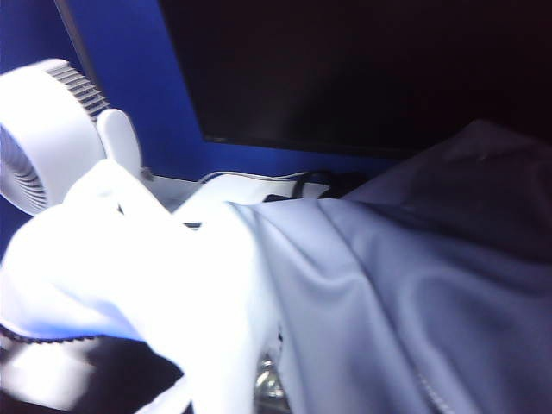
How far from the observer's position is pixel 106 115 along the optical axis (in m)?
0.57

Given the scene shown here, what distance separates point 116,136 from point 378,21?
401mm

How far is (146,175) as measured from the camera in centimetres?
83.6

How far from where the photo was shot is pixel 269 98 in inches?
16.85

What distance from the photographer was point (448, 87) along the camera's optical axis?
1.101ft

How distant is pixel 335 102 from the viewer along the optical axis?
1.294ft

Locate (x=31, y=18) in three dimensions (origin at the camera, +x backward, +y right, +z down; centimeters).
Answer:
(-66.4, -42.3, -31.8)

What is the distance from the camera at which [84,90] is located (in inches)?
22.73

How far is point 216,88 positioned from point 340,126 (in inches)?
5.89

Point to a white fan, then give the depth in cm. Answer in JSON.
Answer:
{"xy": [39, 138], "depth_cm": 50.3}

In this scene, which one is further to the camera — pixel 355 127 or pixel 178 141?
pixel 178 141

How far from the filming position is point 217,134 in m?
0.50

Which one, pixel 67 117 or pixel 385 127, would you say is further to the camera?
pixel 67 117

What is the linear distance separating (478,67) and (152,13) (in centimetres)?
50.3

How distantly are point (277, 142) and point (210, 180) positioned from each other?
1.071 feet

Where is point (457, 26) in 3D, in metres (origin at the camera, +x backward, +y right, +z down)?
(-0.302, 0.135, -0.138)

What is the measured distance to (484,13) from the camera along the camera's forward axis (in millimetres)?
288

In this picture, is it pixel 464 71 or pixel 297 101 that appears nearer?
pixel 464 71
